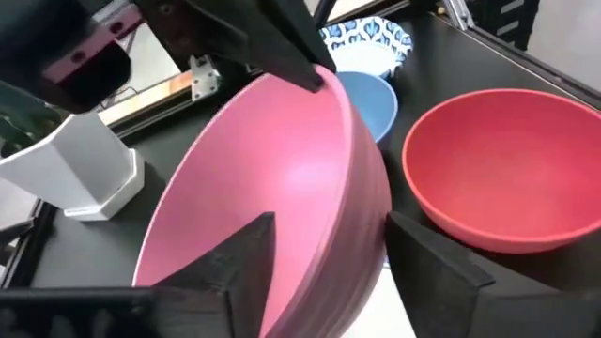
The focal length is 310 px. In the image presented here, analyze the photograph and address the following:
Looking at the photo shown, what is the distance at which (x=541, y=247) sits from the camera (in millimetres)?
194

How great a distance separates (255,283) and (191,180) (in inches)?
4.68

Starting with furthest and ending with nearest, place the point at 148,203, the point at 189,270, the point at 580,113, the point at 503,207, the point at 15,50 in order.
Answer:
the point at 148,203, the point at 503,207, the point at 580,113, the point at 15,50, the point at 189,270

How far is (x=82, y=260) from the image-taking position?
403 millimetres

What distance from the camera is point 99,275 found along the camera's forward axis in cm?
37.8

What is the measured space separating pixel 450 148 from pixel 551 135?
8.0 cm

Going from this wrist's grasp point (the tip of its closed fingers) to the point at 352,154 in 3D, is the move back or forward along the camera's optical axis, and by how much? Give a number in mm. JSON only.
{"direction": "back", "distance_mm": 22}

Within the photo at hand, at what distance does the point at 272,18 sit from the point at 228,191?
9.8cm

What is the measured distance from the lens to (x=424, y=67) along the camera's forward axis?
1.438 ft

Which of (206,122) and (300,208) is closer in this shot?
(300,208)

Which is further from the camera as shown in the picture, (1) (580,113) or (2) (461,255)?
(1) (580,113)

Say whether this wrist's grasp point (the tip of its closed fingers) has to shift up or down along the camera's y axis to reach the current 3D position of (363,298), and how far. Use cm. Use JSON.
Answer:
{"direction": "down", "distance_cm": 2.6}

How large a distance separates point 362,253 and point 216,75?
54.1cm

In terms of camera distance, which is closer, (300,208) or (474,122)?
(300,208)

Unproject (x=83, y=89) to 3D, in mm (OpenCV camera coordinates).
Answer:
(-103, -38, 140)

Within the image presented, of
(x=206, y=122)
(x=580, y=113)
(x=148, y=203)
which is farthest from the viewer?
(x=206, y=122)

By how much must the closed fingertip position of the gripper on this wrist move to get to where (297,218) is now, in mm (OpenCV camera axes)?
(-13, 6, 54)

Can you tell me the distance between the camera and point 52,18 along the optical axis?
107mm

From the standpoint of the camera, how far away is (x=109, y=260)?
38.9 centimetres

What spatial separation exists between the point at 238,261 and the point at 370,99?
0.328 m

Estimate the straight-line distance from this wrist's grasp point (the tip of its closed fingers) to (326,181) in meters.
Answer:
0.047

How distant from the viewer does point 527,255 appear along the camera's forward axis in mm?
248

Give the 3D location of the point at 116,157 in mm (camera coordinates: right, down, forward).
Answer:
(-265, -21, 430)

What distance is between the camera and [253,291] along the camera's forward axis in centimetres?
7.5

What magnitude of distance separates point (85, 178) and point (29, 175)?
56 millimetres

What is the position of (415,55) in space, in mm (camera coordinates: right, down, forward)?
(171, -177, 461)

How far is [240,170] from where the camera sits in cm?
18.2
